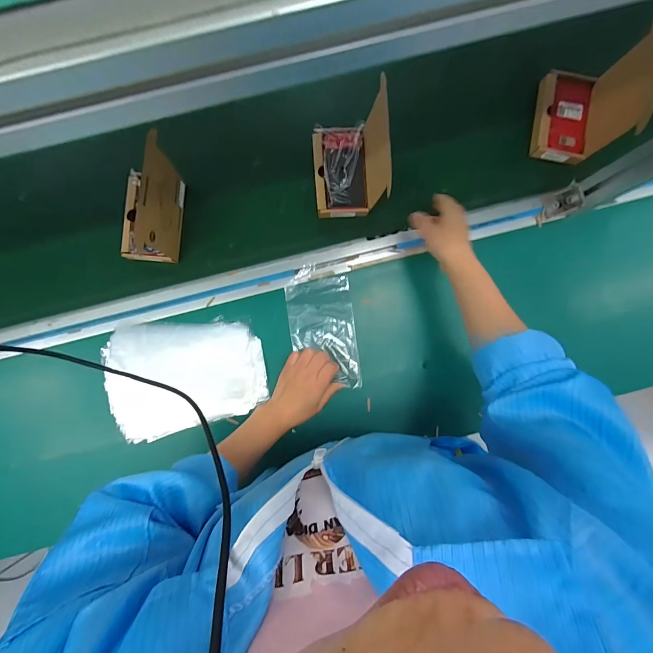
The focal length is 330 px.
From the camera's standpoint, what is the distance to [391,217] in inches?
21.32

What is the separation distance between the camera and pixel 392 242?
54.4 cm

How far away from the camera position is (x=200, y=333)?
524 millimetres

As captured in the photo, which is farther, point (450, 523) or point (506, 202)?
point (506, 202)

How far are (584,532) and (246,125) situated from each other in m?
0.597

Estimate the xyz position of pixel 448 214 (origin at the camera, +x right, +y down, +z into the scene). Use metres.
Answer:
(0.168, -0.154, 0.456)

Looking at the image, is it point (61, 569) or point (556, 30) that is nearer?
point (61, 569)

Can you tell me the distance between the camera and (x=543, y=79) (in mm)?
546

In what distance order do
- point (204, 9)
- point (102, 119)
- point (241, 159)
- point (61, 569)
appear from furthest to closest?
point (241, 159), point (61, 569), point (102, 119), point (204, 9)

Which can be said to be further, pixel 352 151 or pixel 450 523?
pixel 352 151

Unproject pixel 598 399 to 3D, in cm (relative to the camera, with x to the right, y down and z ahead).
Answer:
(24.3, 6.5, 29.7)

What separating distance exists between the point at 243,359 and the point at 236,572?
33.5 cm

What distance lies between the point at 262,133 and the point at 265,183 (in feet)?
0.238

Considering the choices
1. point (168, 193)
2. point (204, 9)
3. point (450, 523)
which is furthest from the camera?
point (168, 193)

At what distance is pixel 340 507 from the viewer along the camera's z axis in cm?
22.4

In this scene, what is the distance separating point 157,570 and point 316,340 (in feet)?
1.136

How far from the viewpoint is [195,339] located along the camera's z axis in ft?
1.712

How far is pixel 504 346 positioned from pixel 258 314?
0.347 m

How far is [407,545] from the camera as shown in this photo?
0.180 metres

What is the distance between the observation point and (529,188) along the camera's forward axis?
552mm

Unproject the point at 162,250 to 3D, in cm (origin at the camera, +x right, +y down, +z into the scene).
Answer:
(-23.8, -11.0, 48.2)

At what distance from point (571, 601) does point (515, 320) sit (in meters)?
0.295

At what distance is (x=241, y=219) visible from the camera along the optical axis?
545mm
